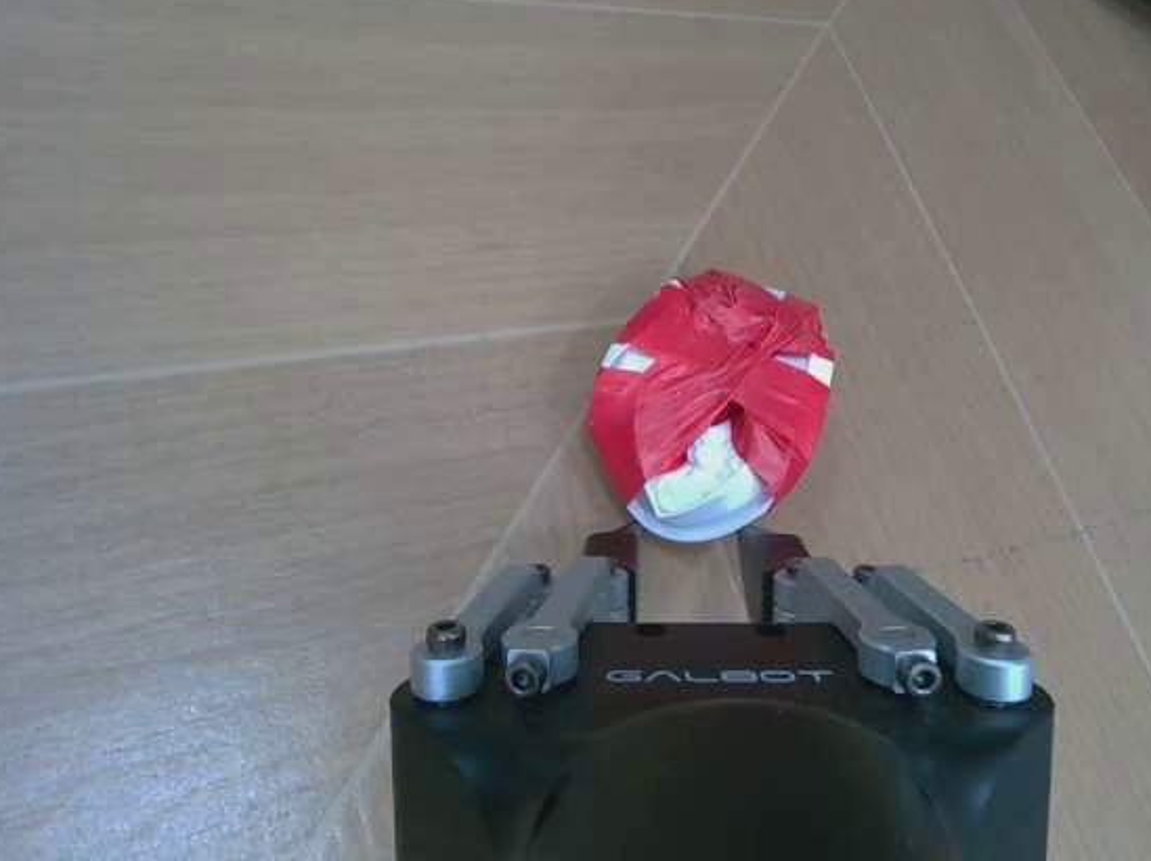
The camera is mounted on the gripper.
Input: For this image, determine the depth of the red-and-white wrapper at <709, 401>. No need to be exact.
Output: It's 22 centimetres away.
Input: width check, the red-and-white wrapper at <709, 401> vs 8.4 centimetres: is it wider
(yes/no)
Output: No.
